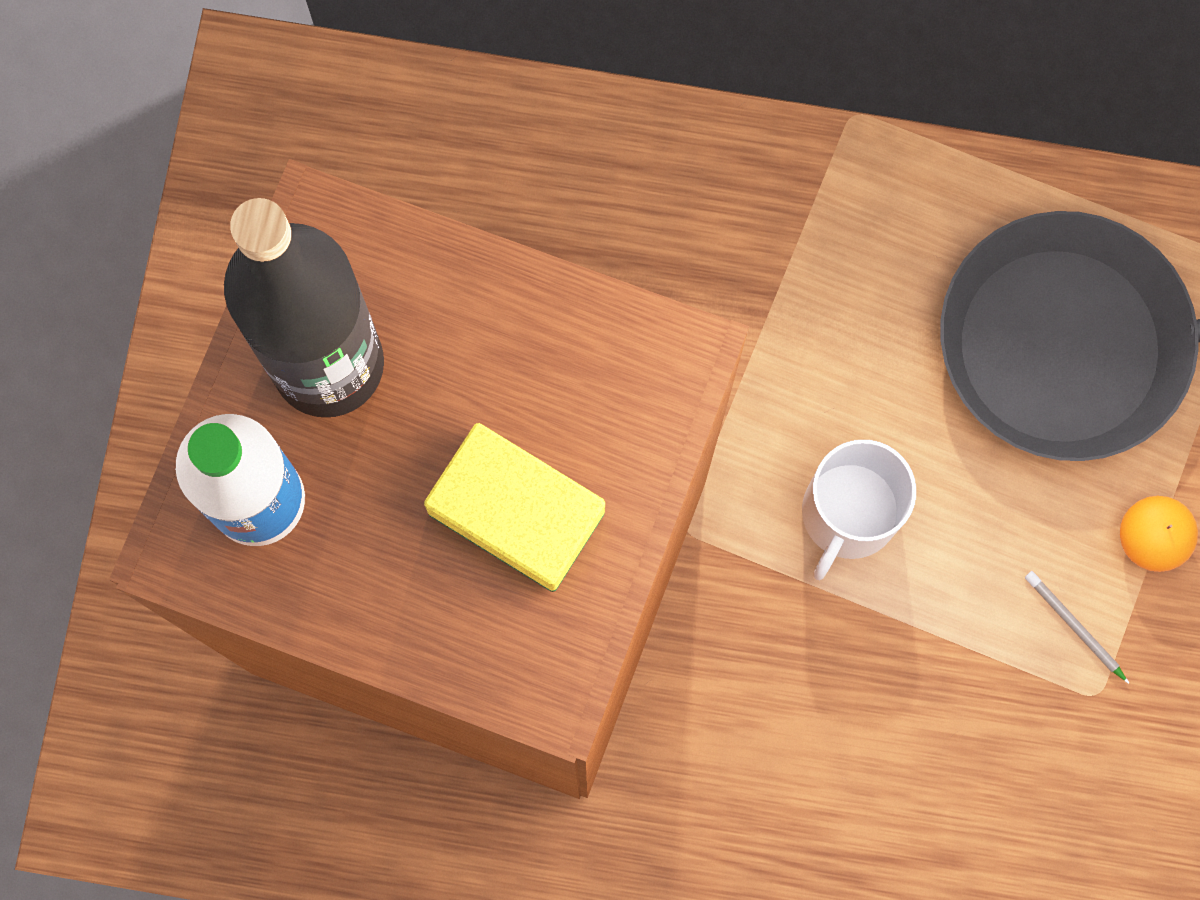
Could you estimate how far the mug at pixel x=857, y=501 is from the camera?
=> ~1.98 metres
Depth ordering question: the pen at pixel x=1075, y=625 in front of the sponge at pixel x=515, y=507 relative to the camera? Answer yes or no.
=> no
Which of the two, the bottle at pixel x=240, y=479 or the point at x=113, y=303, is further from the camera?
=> the point at x=113, y=303
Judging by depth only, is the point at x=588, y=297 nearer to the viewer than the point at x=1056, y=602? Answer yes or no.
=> yes
